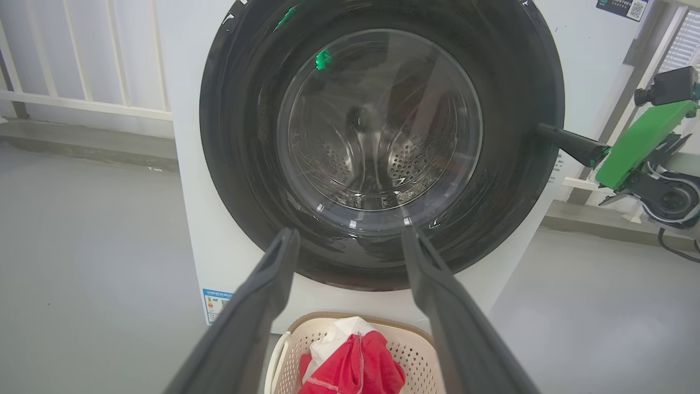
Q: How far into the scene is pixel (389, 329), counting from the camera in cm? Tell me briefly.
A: 53.8cm, roughly.
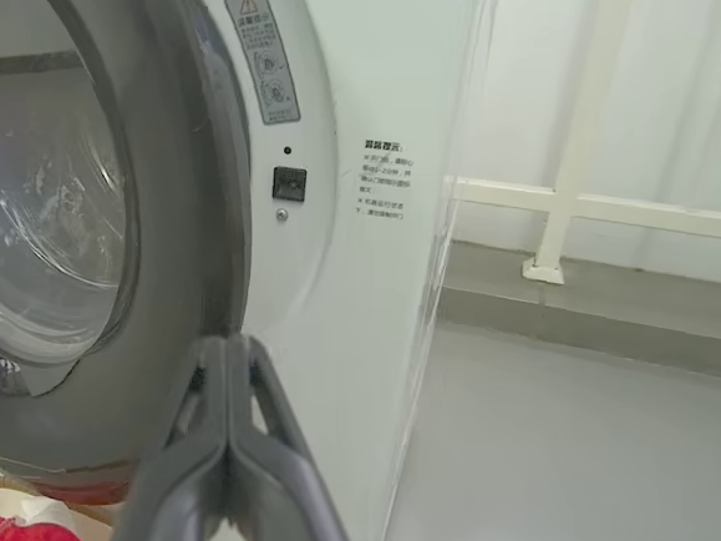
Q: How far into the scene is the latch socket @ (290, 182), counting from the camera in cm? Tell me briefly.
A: 42.1cm, roughly.
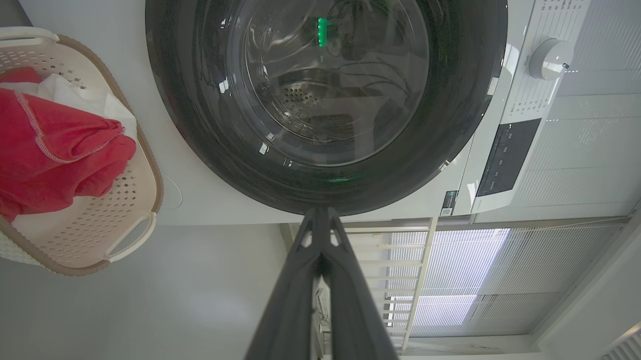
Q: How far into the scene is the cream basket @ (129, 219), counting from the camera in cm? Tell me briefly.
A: 43.9cm, roughly.
